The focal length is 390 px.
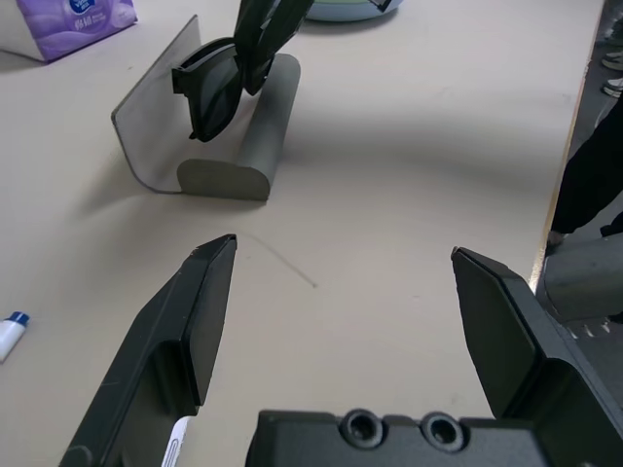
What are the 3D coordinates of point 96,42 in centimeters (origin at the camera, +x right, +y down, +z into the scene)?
(-22.4, -20.3, 39.8)

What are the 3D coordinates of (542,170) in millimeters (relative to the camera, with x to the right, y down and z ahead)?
(171, -48, 282)

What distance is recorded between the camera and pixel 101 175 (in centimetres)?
26.6

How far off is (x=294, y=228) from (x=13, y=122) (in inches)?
9.91

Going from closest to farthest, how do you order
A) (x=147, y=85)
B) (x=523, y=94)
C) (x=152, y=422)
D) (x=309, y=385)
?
(x=152, y=422) → (x=309, y=385) → (x=147, y=85) → (x=523, y=94)

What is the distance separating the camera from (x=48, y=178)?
0.262 meters

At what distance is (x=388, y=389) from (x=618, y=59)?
9.172ft

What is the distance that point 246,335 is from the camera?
0.631 ft

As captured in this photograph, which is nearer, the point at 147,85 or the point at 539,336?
the point at 539,336

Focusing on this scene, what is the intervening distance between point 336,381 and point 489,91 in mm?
309

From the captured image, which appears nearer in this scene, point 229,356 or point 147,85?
point 229,356

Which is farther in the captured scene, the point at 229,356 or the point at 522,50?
the point at 522,50

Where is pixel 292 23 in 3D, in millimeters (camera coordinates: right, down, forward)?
(-12, -138, 248)

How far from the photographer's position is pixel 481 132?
311 millimetres

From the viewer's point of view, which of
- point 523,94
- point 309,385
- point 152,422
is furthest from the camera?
point 523,94

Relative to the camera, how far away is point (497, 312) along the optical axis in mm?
95

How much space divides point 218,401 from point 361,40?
395mm

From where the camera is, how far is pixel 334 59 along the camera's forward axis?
0.388 metres

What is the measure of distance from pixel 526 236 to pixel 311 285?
140 mm

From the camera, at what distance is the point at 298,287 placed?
211 millimetres

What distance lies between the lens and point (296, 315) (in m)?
0.200

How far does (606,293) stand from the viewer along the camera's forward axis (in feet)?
1.350
